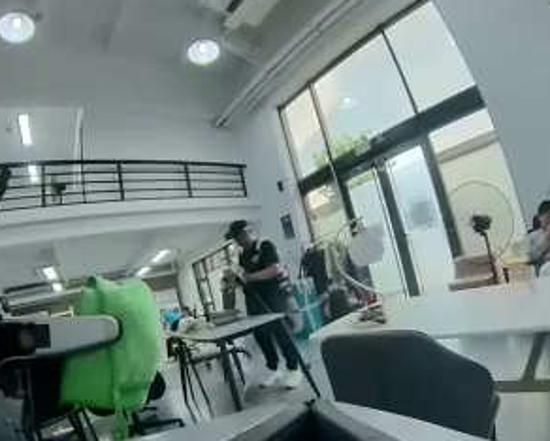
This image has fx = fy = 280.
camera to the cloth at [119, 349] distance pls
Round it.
0.2 m
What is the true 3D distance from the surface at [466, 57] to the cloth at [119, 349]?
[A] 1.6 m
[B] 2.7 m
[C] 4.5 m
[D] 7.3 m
[C] 4.5 m
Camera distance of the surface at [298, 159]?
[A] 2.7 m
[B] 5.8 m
[B] 5.8 m
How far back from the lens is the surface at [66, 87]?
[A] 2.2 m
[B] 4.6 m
[B] 4.6 m
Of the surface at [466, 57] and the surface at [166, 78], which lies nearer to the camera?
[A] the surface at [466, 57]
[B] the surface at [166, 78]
[A] the surface at [466, 57]
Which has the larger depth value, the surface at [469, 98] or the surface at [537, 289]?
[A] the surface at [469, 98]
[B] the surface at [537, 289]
[A] the surface at [469, 98]
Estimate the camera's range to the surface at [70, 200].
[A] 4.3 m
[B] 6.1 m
[A] 4.3 m
